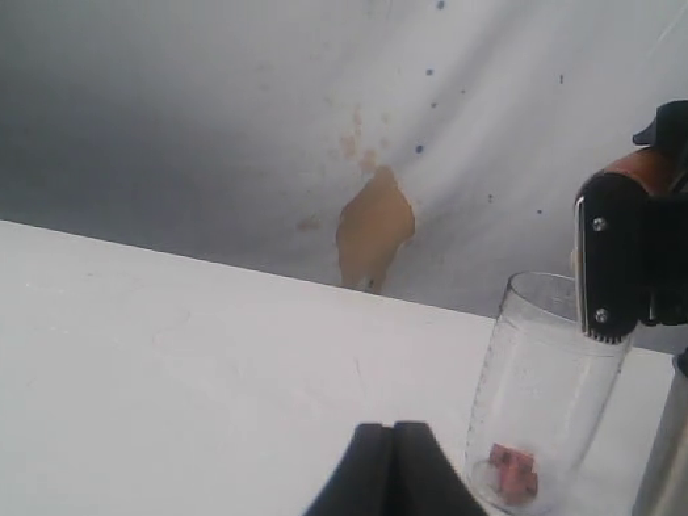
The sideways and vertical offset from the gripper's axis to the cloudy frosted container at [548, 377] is 99 mm right and 118 mm down.
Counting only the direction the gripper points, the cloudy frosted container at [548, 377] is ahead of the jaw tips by 248 mm.
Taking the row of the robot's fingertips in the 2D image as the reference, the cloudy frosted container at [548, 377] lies above it.
